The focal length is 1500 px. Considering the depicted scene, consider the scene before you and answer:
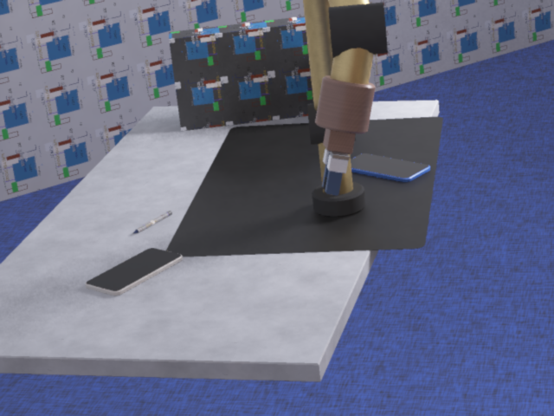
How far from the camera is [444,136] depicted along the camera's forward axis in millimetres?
5683

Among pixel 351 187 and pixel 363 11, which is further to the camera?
pixel 351 187

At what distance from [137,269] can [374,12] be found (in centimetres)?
64.9

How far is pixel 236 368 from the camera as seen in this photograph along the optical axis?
212.1 cm

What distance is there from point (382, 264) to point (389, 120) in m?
1.662

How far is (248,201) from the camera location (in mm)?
2689

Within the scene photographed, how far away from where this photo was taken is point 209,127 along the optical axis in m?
3.099

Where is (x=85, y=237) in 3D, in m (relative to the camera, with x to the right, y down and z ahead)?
(-0.333, 0.050, 2.612)

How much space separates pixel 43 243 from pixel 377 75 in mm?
3813

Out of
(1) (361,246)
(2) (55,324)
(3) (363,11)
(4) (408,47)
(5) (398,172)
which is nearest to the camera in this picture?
(3) (363,11)

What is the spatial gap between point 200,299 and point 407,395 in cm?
164.9

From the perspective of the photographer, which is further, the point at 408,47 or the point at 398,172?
the point at 408,47

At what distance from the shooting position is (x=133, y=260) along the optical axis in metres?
2.472

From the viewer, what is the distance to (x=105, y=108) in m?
5.650

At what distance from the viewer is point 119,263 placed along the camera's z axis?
246.5cm

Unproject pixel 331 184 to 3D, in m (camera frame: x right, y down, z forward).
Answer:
(0.076, -0.033, 2.078)

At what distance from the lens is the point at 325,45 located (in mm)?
2449
